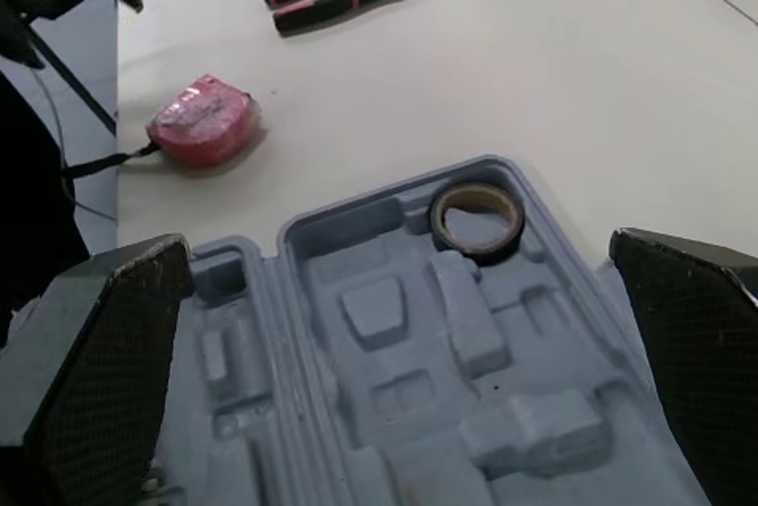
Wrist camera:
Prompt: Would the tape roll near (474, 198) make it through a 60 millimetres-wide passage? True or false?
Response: true

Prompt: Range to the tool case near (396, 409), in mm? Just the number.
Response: 242

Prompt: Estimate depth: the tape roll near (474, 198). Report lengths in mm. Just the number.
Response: 301

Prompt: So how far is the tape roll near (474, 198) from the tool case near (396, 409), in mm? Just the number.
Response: 110

